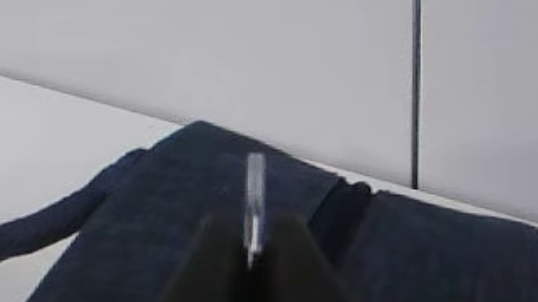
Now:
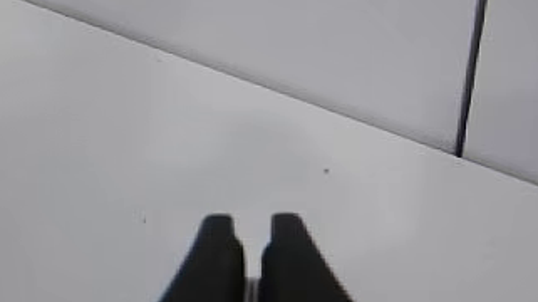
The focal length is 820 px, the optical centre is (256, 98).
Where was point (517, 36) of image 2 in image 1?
[447, 85]
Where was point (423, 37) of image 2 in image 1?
[371, 91]
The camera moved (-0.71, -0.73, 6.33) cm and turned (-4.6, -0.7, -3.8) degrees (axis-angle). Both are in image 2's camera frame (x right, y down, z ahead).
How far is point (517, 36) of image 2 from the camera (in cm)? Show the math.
Same point in image 1: (447, 85)
Lens distortion: small
With the camera's turn undone = (447, 85) rotated by (4.6, 0.7, 3.8) degrees = (461, 32)
Parallax in x = 461 - 517 = -56 px
Pixels from centre = 461 - 256 = 205 px
Depth = (focal length * move right - pixels from centre * move ahead) / parallax = (820 * (-0.71) - 205 * 6.33) / (-56) = (-582.2 - 1297.65) / (-56) = -1879.85 / (-56) = 33.6 cm
